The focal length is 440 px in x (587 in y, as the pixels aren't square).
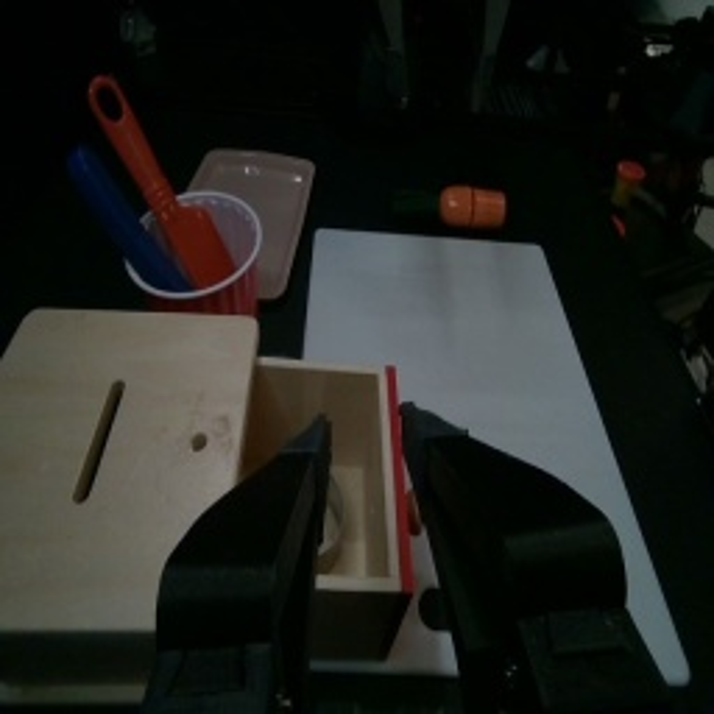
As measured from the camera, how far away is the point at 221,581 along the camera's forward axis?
70 mm

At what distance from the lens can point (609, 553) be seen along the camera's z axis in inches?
2.84

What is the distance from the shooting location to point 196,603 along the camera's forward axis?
0.226ft

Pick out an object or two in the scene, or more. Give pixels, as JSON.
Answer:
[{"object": "drawer", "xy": [363, 520]}]

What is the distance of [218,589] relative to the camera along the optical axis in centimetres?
7.0

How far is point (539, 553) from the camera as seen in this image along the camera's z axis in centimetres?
7.2
